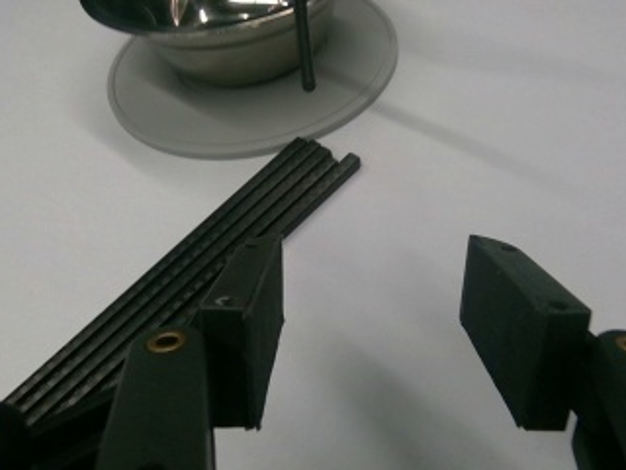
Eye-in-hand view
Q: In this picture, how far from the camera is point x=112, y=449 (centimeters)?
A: Close to 4.7 centimeters.
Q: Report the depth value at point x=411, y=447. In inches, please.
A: Maybe 4.8 inches.
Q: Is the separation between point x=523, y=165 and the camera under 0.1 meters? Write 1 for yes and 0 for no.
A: 0
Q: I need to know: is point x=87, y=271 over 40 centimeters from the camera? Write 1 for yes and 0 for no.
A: 0
